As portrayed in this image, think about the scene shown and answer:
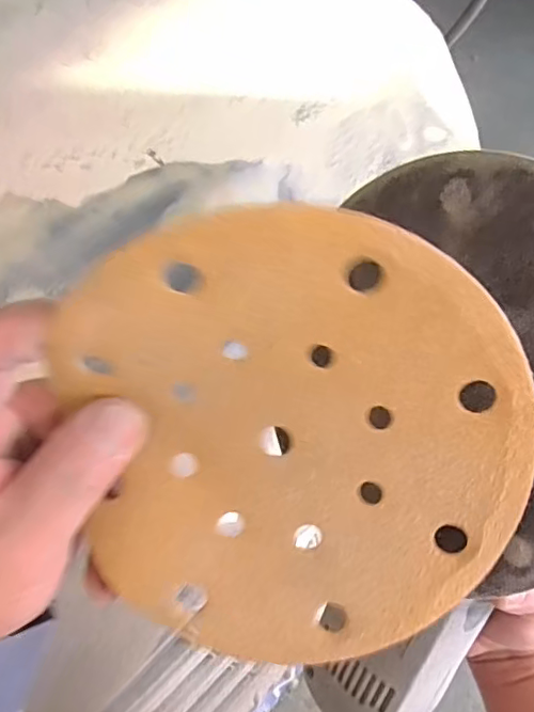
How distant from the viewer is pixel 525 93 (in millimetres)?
2385

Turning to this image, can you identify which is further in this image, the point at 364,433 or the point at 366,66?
the point at 366,66

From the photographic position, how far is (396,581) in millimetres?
181

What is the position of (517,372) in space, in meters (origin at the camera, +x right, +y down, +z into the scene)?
(0.064, 0.005, 0.156)

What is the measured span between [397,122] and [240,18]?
0.256 metres

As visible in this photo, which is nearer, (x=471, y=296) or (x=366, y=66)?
(x=471, y=296)

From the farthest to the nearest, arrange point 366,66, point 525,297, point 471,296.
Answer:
point 366,66, point 525,297, point 471,296

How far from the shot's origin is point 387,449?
0.579ft

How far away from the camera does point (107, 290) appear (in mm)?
160

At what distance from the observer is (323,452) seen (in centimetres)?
18.0

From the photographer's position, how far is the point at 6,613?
19.0cm

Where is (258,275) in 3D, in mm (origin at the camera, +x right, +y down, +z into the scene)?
(-2, -20, 156)

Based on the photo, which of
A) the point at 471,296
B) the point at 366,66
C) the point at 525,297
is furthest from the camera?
the point at 366,66

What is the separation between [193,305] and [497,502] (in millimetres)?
102

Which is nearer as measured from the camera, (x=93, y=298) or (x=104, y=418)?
(x=93, y=298)

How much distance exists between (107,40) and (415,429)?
79.7 cm

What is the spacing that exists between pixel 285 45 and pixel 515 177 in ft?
2.414

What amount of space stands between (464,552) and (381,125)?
68.1 cm

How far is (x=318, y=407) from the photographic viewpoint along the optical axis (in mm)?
177

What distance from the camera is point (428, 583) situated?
17.8 centimetres

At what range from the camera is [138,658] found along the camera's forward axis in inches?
19.83

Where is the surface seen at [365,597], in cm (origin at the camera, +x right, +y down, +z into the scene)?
(3.1, 7.6, 18.3)

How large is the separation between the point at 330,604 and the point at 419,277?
0.105 meters
